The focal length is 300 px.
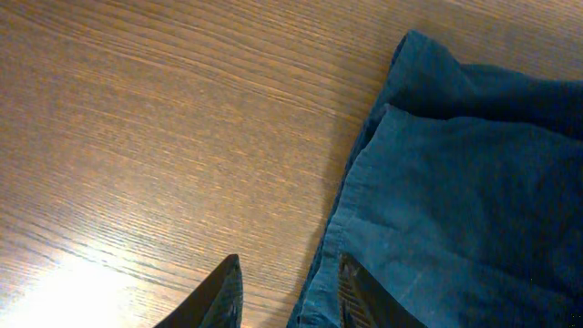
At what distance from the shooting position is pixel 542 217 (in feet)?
0.74

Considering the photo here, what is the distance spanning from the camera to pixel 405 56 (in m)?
0.21

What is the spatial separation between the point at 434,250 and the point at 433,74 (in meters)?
0.13

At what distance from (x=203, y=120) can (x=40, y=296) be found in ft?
0.63

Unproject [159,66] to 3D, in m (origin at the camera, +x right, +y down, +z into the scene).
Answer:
(-0.097, -0.072, 0.216)

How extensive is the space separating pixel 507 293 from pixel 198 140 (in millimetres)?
272

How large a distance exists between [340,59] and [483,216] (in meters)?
0.16

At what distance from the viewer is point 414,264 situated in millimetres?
231

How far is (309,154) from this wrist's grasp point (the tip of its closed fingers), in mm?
136

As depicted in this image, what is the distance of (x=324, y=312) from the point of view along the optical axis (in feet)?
0.76

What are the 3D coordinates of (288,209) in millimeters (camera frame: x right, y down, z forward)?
(-3, 34, 228)

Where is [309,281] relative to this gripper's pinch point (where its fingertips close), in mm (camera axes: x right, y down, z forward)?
(14, 58, 137)

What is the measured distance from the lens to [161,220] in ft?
0.74

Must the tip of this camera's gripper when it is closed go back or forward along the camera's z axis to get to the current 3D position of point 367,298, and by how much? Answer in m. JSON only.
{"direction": "back", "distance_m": 0.030}

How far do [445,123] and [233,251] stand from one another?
187 millimetres

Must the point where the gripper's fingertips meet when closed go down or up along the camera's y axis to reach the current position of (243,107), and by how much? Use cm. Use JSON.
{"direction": "up", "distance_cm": 7.7}

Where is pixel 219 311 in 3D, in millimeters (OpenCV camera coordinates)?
(-17, 34, 69)

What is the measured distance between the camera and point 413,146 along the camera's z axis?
0.22 meters

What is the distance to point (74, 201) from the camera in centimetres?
22.5

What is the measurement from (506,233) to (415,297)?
8.7 cm

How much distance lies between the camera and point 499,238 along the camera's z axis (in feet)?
0.75

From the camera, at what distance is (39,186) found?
22.3 centimetres
